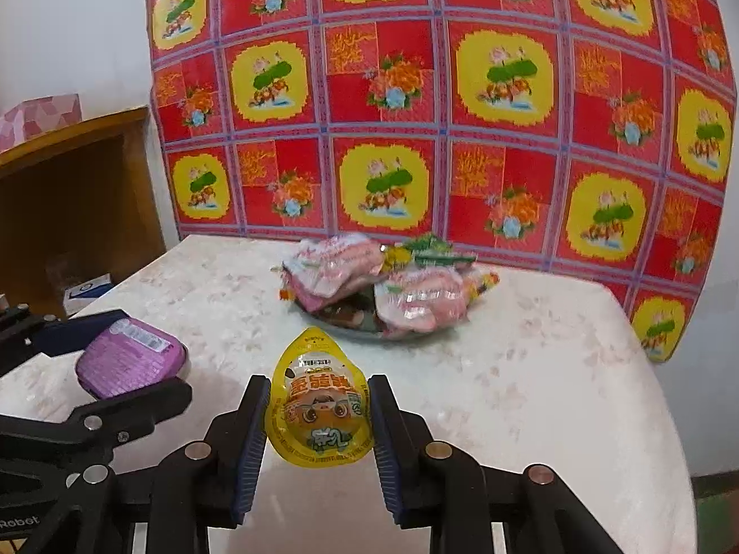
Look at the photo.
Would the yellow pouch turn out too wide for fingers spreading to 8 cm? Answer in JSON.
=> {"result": false}
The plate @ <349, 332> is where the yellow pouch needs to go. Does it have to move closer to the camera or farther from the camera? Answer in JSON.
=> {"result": "farther"}
